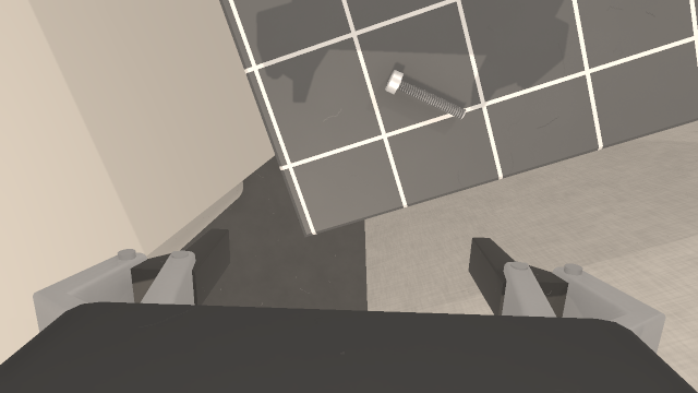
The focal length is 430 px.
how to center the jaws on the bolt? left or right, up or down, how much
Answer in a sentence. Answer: The planar move that aligns the end effector with the bolt is 36 mm to the right and 49 mm up.
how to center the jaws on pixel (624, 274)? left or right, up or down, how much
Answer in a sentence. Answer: The planar move that aligns the end effector with pixel (624, 274) is 258 mm to the right and 123 mm down.
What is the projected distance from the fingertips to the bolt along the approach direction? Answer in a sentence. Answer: Measured along the approach axis, the fingertips are short of the bolt by 88 mm.
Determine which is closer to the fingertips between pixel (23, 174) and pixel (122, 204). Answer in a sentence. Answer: Of pixel (122, 204) and pixel (23, 174), the fingertips are closer to pixel (23, 174).
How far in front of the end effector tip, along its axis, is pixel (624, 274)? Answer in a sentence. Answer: Projected onto the approach axis, the distance from the fingertips to pixel (624, 274) comes to 236 mm.
